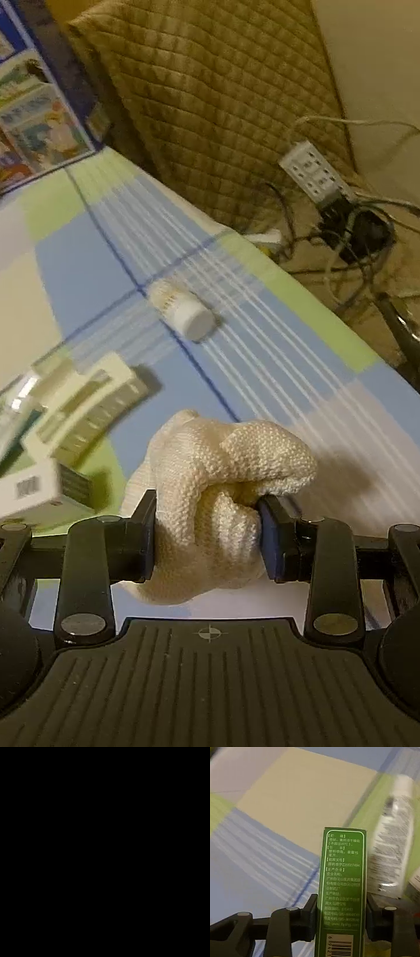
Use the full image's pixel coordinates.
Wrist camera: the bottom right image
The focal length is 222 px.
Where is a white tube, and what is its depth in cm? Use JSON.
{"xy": [394, 837], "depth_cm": 21.9}
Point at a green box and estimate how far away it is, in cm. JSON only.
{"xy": [343, 890], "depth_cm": 13.0}
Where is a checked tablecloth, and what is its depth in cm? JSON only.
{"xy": [294, 790], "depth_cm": 28.7}
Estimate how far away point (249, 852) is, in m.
0.249
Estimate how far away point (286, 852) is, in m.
0.242
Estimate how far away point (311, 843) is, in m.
0.243
